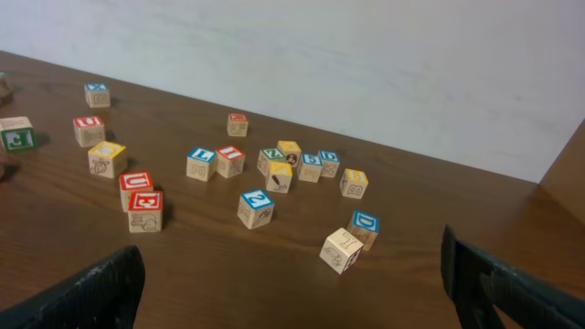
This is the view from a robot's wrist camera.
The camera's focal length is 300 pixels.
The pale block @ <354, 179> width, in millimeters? 36
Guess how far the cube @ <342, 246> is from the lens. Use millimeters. 307
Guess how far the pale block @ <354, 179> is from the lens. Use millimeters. 422
